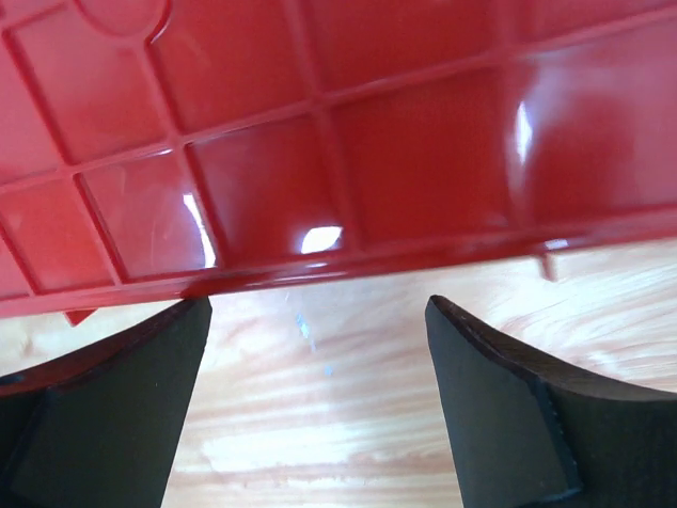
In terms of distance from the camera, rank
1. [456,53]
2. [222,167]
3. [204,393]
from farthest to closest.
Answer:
1. [204,393]
2. [222,167]
3. [456,53]

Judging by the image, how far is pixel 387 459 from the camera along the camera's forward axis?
0.257 meters

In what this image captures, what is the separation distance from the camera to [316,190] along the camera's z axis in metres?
0.107

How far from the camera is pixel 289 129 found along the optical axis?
10.1 cm

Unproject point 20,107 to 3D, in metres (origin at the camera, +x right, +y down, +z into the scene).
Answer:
(-0.088, -0.041, 0.113)

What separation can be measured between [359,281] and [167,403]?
0.364 feet

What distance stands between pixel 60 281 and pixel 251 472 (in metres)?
0.217

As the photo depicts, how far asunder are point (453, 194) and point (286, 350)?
0.162 m

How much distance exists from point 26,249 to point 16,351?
219mm

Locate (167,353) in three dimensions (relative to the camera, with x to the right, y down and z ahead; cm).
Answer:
(-4.7, 2.7, 11.3)

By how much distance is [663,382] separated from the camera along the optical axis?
0.191 metres

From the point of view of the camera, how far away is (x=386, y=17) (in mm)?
86

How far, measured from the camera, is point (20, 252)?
13.7cm

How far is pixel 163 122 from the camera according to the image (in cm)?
10.6

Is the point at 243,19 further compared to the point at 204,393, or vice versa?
the point at 204,393

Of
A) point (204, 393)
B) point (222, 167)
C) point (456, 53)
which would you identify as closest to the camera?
point (456, 53)

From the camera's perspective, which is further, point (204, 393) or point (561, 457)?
point (204, 393)

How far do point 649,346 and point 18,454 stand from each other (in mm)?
224

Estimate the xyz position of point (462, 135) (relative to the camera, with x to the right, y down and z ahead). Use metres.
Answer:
(0.028, -0.027, 0.094)

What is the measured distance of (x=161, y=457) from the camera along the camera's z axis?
11.0 cm

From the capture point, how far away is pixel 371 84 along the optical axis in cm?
9.3

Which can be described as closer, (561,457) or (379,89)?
(561,457)

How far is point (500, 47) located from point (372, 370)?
7.04 inches
